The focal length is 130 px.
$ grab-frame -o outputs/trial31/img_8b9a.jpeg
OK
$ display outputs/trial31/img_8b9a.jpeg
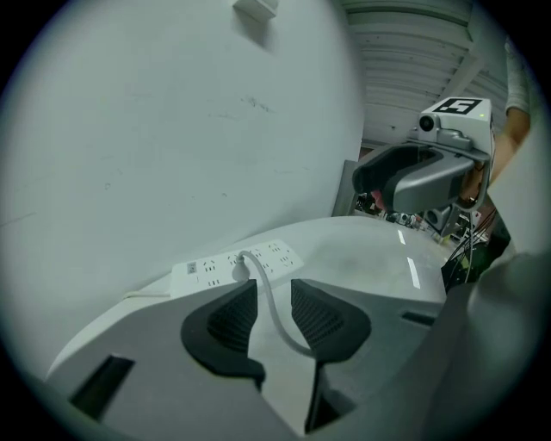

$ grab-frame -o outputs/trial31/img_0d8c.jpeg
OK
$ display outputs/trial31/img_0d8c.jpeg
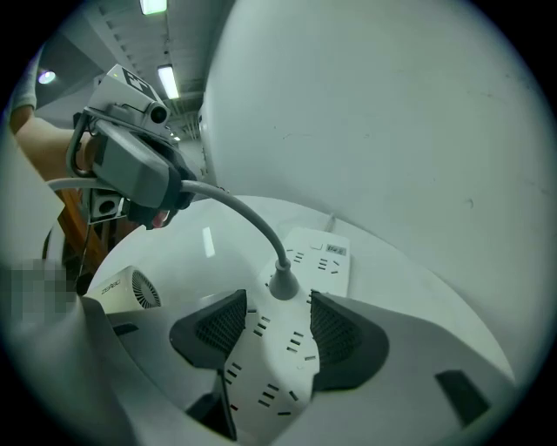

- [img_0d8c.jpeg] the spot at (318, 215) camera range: 12 in.
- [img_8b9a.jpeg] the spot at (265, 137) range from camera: 11 in.
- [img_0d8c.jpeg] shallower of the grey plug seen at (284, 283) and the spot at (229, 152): The grey plug seen at (284, 283).
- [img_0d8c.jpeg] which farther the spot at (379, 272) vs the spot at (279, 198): The spot at (279, 198).
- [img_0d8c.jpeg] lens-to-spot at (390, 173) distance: 7 in.
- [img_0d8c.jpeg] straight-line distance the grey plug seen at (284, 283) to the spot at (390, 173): 9 in.
